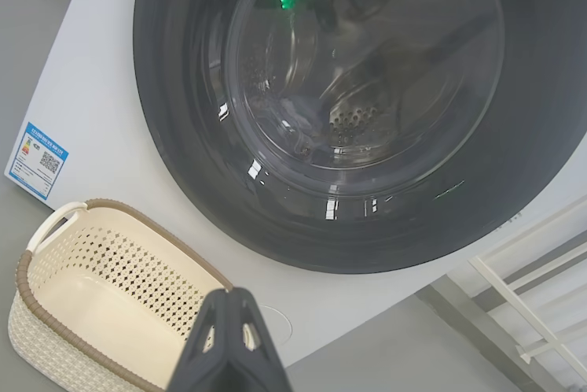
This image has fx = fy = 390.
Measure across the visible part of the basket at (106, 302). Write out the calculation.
Actual size ≈ 22.3 cm
Edges: (58, 384), (154, 223)
Size in the image = √((154 − 58)² + (384 − 223)²) = 187 px
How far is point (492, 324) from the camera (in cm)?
142.5
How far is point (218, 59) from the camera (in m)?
0.42
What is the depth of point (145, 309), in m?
0.58
